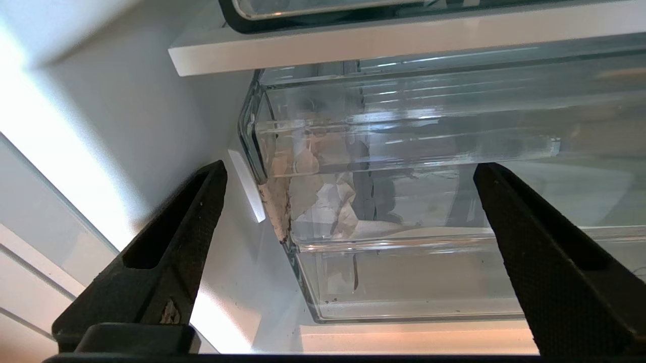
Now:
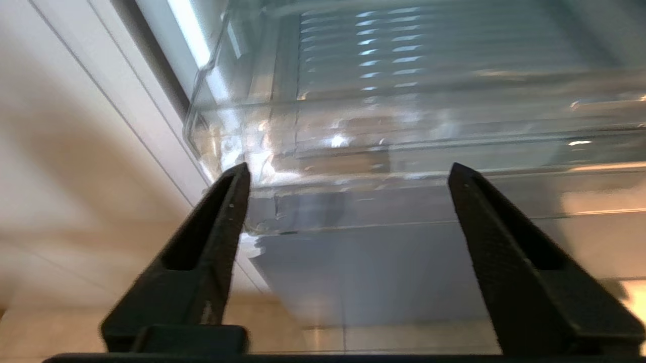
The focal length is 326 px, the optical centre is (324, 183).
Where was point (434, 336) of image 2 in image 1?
out of view
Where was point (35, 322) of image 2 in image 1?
out of view
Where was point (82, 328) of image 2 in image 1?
out of view
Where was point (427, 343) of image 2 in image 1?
out of view
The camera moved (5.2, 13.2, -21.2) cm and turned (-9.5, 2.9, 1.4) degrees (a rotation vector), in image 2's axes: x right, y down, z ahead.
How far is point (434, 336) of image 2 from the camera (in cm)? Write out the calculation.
Match in image 1: out of view, so can't triangulate
Depth ≈ 97.1 cm
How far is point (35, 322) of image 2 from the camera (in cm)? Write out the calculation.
Match in image 1: out of view, so can't triangulate
Depth ≈ 111.7 cm
